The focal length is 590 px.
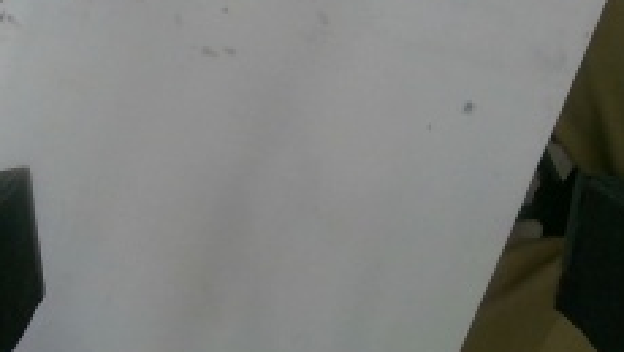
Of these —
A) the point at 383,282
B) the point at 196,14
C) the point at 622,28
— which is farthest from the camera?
the point at 622,28

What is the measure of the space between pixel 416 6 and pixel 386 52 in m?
0.025

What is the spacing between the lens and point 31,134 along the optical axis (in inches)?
10.57

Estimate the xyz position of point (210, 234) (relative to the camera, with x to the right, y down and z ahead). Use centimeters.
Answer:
(-4.9, 2.8, 28.0)

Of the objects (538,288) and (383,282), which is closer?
(383,282)

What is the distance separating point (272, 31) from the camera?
0.271m

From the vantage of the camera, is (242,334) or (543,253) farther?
(543,253)

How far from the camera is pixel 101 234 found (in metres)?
0.276

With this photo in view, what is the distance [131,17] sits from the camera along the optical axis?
0.266m

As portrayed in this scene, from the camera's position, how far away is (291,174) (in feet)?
0.916

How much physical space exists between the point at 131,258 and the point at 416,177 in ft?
0.463

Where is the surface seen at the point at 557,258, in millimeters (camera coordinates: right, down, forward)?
(174, 59, 449)

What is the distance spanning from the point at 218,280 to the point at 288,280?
0.034 metres

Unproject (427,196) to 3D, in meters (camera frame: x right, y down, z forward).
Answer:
(0.053, 0.009, 0.285)

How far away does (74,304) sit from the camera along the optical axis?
27.9 centimetres

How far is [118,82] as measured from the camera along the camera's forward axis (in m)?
0.269

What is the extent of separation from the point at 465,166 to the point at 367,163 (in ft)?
0.148

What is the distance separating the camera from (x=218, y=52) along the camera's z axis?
271 millimetres

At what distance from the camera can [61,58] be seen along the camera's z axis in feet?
0.872

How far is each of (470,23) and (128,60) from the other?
0.521 ft

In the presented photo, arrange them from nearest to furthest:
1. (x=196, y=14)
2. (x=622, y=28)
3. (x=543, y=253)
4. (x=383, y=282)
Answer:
1. (x=196, y=14)
2. (x=383, y=282)
3. (x=622, y=28)
4. (x=543, y=253)

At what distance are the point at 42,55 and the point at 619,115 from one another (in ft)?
1.245

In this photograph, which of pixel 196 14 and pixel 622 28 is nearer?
pixel 196 14
